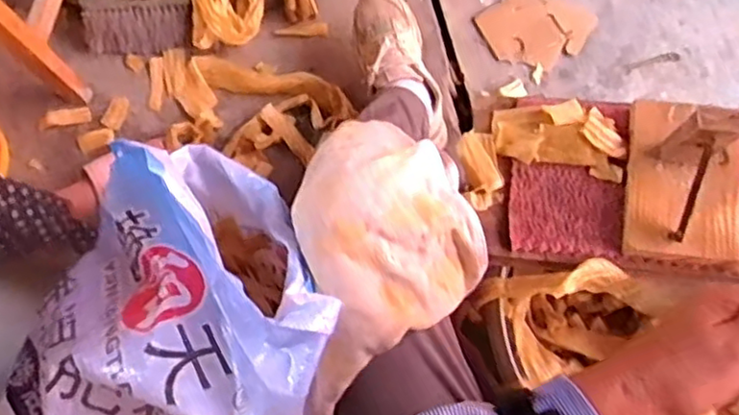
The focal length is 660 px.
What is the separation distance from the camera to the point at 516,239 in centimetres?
57.7

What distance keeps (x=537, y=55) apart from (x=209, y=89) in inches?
19.57

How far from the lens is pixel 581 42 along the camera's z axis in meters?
0.955

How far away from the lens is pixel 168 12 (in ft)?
3.226

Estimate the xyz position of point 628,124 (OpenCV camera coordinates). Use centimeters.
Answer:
(23.6, -7.6, 58.8)

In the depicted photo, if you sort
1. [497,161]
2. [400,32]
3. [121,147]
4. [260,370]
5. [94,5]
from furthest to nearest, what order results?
[94,5]
[400,32]
[121,147]
[497,161]
[260,370]

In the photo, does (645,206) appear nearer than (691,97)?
Yes

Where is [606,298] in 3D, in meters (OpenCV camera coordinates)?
(0.236, 0.090, 0.651)

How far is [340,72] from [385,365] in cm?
56.1

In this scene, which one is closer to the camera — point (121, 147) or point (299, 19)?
point (121, 147)

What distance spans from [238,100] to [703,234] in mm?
675

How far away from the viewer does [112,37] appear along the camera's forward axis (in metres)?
1.001

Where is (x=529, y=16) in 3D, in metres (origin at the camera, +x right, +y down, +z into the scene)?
(0.241, -0.286, 0.970)

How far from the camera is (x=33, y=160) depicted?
3.260 feet

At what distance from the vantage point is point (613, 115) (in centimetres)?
59.6

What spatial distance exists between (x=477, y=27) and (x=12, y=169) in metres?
0.732

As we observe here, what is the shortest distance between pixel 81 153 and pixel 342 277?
0.647 metres

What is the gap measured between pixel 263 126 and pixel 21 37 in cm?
32.6

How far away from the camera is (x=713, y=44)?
36.64 inches

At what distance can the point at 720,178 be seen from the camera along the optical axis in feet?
1.812

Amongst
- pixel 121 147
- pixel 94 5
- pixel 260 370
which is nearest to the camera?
pixel 260 370

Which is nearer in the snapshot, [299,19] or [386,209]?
[386,209]

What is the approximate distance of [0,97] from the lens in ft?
3.449
